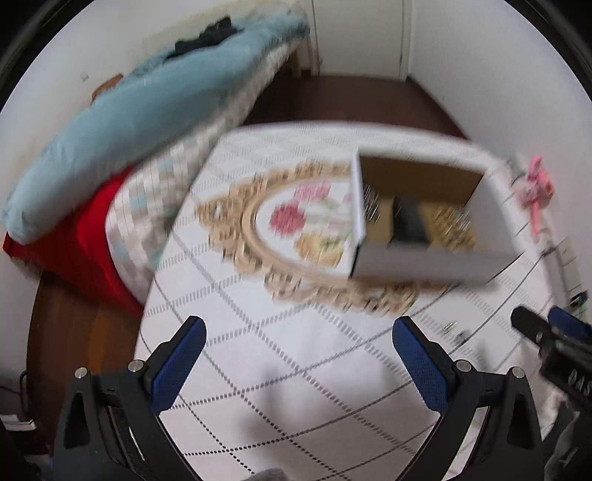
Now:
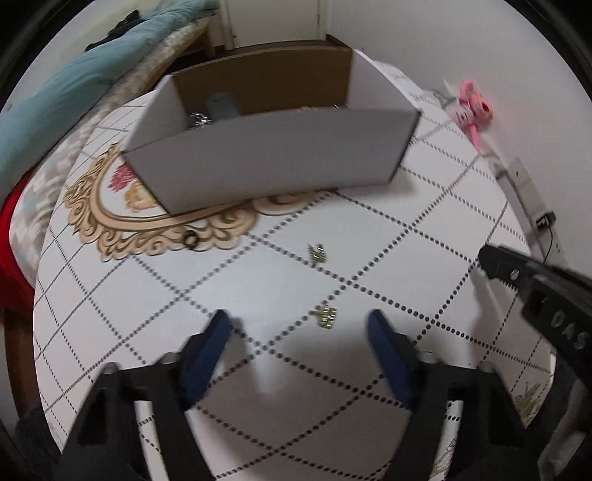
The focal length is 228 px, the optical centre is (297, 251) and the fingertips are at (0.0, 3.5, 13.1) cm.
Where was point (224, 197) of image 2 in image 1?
[399, 277]
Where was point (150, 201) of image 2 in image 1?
[326, 257]
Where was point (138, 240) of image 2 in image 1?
[319, 293]
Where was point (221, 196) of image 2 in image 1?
[398, 276]
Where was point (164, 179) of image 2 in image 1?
[374, 262]
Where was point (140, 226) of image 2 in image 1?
[319, 280]
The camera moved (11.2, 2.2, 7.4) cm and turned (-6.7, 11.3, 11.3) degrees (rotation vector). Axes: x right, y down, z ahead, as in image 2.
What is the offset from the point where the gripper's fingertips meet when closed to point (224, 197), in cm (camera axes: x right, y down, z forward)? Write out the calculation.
Match in image 1: (399, 277)
Lens distortion: too large to triangulate
Depth by eye ≈ 15.1 cm
Right of the camera ≈ -5.2 cm
Down from the camera ≈ -3.8 cm
From the fingertips = (right, down, depth) - fingertips = (-5.2, -3.8, 15.1) - (0.0, 3.5, 13.1) = (-5.2, -7.3, 2.0) cm
Would closing now pinch that exact spot? no
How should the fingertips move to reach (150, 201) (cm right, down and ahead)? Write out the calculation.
Match in image 1: (326, 257)
Lens distortion: too large to triangulate
Depth by eye ≈ 16.4 cm
Right of the camera ≈ -12.8 cm
Down from the camera ≈ -4.4 cm
From the fingertips = (right, down, depth) - fingertips = (-12.8, -4.4, 16.4) - (0.0, 3.5, 13.1) = (-12.8, -7.9, 3.3) cm
Would closing now pinch that exact spot? no
